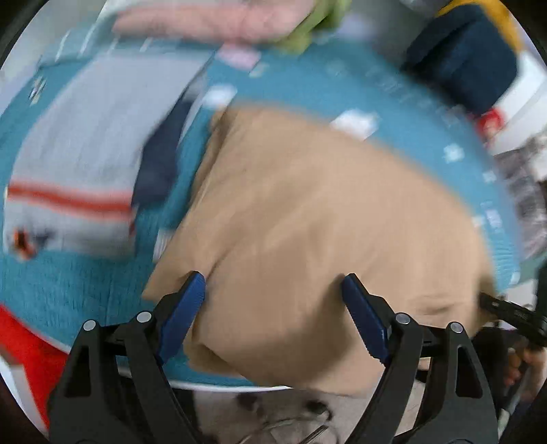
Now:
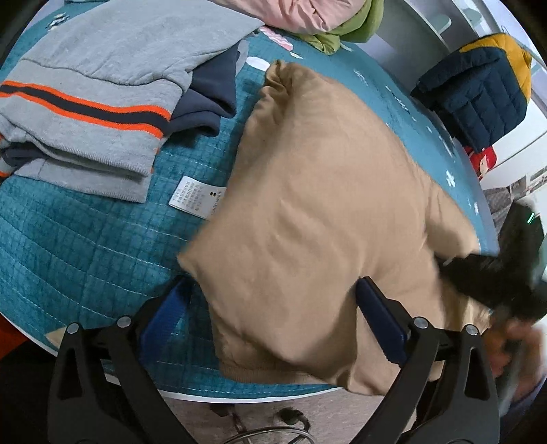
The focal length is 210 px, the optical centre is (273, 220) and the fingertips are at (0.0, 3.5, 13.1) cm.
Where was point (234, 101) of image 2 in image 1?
[176, 168]
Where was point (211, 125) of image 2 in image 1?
[161, 196]
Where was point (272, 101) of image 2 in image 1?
[211, 154]
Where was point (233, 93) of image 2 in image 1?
[173, 162]
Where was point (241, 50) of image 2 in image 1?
[193, 95]
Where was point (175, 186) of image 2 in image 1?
[155, 240]
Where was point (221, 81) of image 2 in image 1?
[163, 153]
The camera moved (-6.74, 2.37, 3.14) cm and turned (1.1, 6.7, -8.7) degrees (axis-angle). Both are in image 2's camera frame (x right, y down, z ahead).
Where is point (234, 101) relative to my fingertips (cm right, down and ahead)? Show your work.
Same point in image 1: (176, 168)
Lens distortion: too large to triangulate
Depth by eye ~ 12.0 cm
Right of the camera ~ -2.6 cm
Down from the camera ~ -7.8 cm
From the fingertips = (right, down, depth) - fingertips = (-2.6, -7.8, 12.0) - (0.0, 3.5, 13.1) = (-2.6, -11.3, -1.1) cm
Between the fingers? no
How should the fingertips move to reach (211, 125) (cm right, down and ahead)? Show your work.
Same point in image 1: (161, 196)
Lens distortion: too large to triangulate
Depth by eye ~ 11.1 cm
Right of the camera ~ -3.7 cm
Down from the camera ~ -5.6 cm
From the fingertips = (right, down, depth) - fingertips = (-3.7, -5.6, 11.1) - (0.0, 3.5, 13.1) = (-3.7, -9.1, -2.0) cm
Between the fingers? no
